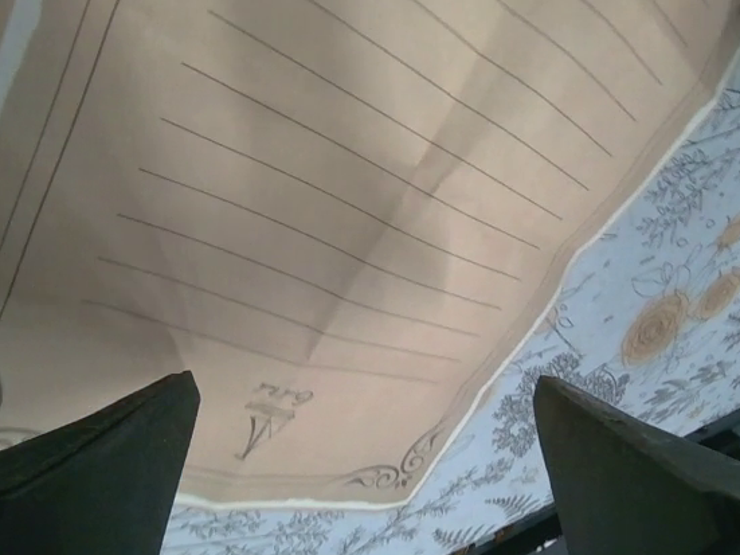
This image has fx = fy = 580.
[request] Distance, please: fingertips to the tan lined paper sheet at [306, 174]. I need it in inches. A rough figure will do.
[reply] Roughly 2 inches.
